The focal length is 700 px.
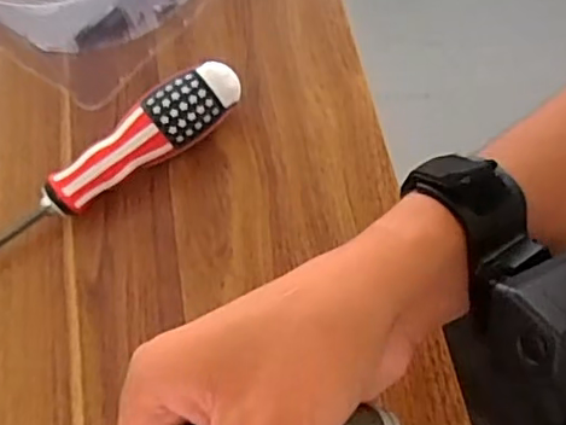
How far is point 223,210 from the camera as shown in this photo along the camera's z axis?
0.386 meters

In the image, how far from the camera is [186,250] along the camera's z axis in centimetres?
38.0

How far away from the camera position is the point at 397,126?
128.3 centimetres

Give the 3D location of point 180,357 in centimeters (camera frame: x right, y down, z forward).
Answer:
(-3.1, 4.5, 23.3)

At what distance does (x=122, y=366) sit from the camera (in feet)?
1.166

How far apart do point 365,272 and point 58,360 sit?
0.639 feet

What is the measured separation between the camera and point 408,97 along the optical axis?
4.170 ft

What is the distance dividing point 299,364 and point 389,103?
110.2cm

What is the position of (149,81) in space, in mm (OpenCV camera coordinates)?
(-79, -80, 434)

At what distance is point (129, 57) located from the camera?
442 millimetres

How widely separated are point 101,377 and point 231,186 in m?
0.114

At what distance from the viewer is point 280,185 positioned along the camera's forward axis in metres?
0.386

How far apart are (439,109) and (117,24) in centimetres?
90.3

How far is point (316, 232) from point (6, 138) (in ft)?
0.653

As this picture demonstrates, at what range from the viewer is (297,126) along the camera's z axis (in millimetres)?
401

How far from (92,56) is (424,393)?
0.927ft

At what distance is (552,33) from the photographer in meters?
1.288

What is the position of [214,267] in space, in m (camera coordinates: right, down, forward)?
(-0.033, 0.027, 0.372)
